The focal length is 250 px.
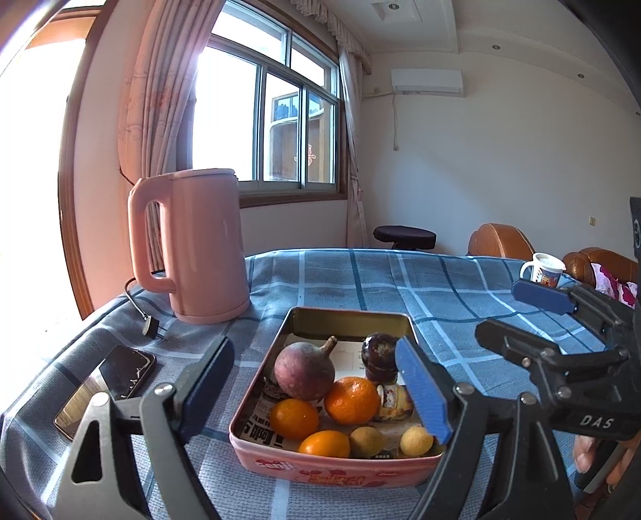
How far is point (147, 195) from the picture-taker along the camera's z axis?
254mm

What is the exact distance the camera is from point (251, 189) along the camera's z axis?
1.428 m

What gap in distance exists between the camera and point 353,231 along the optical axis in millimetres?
2535

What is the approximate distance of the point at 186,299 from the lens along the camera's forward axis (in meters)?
0.329

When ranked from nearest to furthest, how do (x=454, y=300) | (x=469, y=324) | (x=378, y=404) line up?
(x=378, y=404)
(x=469, y=324)
(x=454, y=300)

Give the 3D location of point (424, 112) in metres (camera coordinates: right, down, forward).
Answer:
(1.186, -1.721, 1.992)

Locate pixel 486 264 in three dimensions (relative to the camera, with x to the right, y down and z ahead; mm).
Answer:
(423, -23, 491)

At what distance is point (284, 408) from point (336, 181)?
2.407 m

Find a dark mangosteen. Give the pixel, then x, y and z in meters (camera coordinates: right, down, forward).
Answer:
[379, 356], at (0.057, 0.073, 0.200)

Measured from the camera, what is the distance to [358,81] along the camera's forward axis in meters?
1.965

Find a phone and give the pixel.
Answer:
(108, 387)

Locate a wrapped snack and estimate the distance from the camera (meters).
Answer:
(395, 402), 0.176 meters

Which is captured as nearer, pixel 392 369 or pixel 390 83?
pixel 392 369

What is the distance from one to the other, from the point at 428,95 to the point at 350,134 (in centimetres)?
105.0

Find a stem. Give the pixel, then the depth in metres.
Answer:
(330, 343), 0.190 metres

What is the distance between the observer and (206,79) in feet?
3.009

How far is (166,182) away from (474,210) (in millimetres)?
2633

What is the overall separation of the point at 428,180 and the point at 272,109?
1.706m

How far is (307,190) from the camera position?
189.4cm

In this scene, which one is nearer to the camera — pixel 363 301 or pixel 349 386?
pixel 349 386

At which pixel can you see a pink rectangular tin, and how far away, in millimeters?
[333, 468], 118 millimeters

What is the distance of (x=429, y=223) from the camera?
2364mm

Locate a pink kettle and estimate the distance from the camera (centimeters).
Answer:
(188, 244), 31.2 centimeters
